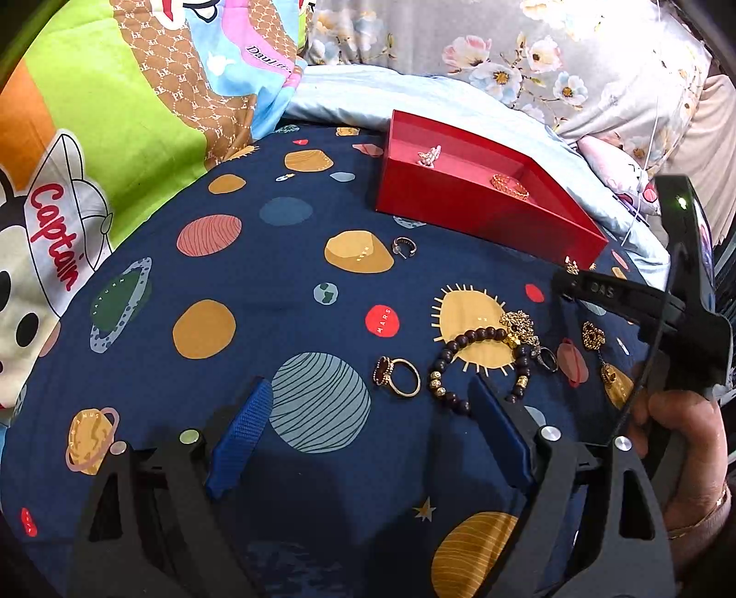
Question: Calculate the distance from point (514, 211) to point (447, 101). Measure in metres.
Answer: Approx. 0.751 m

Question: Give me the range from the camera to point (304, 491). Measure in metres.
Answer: Approx. 0.091 m

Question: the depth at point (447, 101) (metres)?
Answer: Approx. 0.706 m

